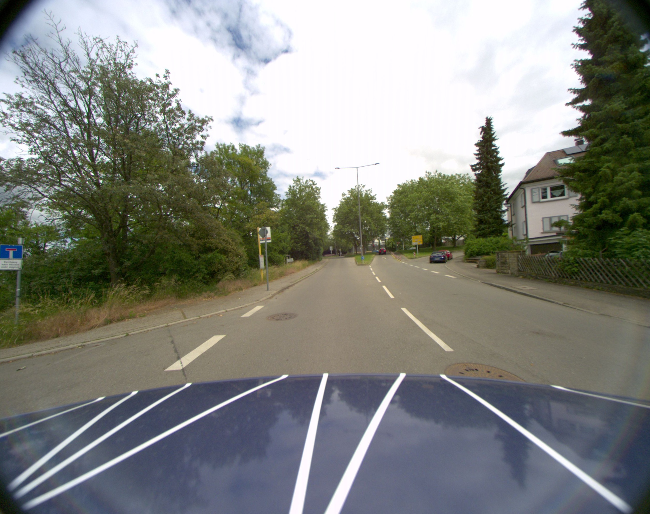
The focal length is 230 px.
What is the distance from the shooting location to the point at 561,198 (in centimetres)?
2029

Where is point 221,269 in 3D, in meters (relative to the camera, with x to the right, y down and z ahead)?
(-5.17, 0.49, 11.26)

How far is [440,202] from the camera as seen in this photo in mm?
50724

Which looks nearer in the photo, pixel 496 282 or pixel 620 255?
pixel 620 255

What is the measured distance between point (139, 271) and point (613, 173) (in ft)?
60.1

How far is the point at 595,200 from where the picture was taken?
8.36 m

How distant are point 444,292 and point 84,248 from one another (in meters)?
14.5

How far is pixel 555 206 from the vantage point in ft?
66.9

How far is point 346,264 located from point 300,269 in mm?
9821

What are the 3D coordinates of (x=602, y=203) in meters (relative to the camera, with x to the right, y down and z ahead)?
(9.73, -1.97, 8.05)

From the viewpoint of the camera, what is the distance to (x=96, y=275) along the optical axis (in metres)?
8.08

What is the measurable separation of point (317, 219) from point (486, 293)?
1026 inches

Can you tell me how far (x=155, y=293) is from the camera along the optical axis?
8667 millimetres

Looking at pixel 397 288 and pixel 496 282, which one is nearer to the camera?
pixel 397 288

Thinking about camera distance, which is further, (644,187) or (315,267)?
(315,267)

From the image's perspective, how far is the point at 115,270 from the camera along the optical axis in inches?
337

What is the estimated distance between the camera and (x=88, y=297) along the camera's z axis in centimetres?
802

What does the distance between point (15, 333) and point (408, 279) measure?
15.5 metres

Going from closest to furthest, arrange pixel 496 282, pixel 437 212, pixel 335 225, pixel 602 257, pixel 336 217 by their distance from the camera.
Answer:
pixel 602 257 → pixel 496 282 → pixel 437 212 → pixel 336 217 → pixel 335 225

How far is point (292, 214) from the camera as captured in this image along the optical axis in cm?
3596

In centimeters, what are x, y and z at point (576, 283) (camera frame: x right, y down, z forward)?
(913, 86, 831)

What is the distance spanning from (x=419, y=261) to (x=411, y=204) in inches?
1134

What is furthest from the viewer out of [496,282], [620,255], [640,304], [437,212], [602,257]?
[437,212]
